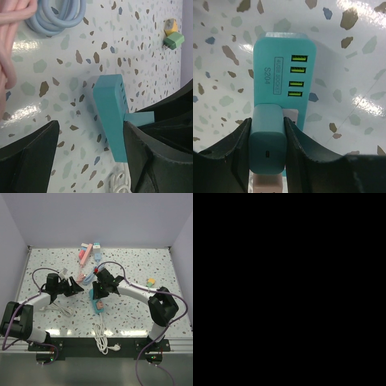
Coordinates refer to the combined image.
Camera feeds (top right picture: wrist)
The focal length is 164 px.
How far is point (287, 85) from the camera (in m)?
0.136
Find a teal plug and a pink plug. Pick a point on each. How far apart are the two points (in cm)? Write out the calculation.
Teal plug: pixel (266, 143), depth ~ 11.4 cm
Pink plug: pixel (268, 188), depth ~ 14.1 cm
Difference in the image plane ~ 4.7 cm
Depth difference = 14.1 - 11.4 = 2.7 cm
Straight-line distance = sqrt(difference in the image plane**2 + depth difference**2) = sqrt(4.7**2 + 2.7**2) = 5.4 cm
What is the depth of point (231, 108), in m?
0.246
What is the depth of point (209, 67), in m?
0.231
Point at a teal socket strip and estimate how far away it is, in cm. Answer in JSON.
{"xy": [284, 66], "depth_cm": 12.8}
